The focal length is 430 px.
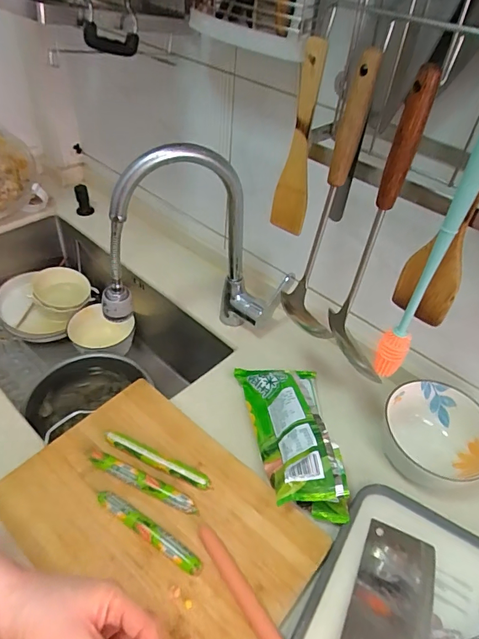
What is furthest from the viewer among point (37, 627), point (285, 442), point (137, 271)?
point (137, 271)

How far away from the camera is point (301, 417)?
1.898 ft

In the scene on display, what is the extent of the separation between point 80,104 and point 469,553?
107.8cm

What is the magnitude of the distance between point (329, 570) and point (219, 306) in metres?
0.487

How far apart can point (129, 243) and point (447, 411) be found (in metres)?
0.692

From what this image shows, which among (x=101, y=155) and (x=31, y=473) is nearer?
(x=31, y=473)

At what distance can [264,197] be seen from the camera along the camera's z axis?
2.387 feet

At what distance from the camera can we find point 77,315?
1.026 m

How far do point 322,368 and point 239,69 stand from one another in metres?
0.470

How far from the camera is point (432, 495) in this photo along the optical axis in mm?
586

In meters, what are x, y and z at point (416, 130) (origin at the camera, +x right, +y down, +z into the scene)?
(0.147, -0.157, 0.357)

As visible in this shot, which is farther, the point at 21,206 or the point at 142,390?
the point at 21,206

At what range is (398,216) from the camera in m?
0.606

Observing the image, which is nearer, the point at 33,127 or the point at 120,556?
the point at 120,556

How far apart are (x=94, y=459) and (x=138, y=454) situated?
0.056m

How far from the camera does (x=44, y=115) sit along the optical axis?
3.335ft

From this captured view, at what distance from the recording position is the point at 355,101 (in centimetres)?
38.6

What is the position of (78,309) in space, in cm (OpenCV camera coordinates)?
(-38.7, -2.3, 103.0)

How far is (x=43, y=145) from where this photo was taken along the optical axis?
3.606ft

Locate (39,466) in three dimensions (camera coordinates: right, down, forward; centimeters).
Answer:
(-26.0, 19.1, 55.8)

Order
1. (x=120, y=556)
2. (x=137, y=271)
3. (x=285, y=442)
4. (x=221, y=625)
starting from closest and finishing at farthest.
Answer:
(x=221, y=625)
(x=120, y=556)
(x=285, y=442)
(x=137, y=271)

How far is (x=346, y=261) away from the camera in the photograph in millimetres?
674

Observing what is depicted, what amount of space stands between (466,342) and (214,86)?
56.0 centimetres
